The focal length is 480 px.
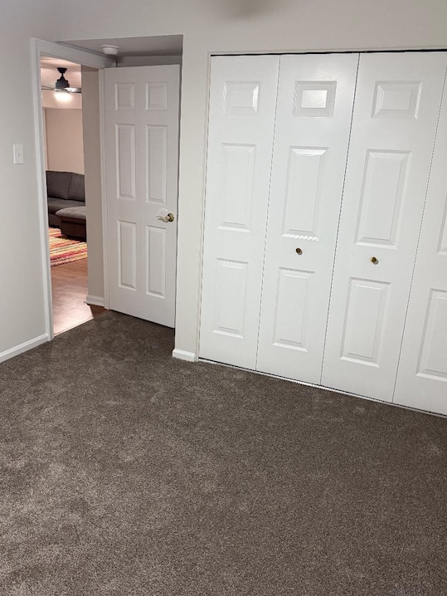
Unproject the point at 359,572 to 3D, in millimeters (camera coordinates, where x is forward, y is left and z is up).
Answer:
(1792, -500, -1007)

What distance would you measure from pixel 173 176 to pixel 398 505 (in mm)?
2565

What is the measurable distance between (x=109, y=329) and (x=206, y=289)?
1045 mm

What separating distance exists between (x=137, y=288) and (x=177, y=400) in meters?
1.38

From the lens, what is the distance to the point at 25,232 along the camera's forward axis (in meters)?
3.28

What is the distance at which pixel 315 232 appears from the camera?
9.48 feet

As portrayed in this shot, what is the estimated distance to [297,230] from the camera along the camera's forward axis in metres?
2.93

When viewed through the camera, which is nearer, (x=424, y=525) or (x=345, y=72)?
(x=424, y=525)

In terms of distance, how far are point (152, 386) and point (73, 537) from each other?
123cm

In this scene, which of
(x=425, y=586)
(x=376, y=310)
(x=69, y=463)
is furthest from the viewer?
(x=376, y=310)

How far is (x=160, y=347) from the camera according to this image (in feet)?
11.8

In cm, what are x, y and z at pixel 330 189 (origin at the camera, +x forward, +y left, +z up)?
(278, -62, 63)

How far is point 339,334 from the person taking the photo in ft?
9.83

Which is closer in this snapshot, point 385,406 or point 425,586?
point 425,586

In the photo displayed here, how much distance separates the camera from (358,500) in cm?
216

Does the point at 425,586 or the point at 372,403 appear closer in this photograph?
the point at 425,586

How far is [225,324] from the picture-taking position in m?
3.29

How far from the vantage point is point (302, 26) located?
2.57 metres

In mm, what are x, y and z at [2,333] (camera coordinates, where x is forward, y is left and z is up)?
(3246, 1477, -234)

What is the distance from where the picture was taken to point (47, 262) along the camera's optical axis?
3.48 metres

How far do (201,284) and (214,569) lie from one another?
1.84 metres

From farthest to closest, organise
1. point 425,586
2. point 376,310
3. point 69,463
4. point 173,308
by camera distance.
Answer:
point 173,308 > point 376,310 > point 69,463 > point 425,586

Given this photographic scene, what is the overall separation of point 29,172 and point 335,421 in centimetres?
251
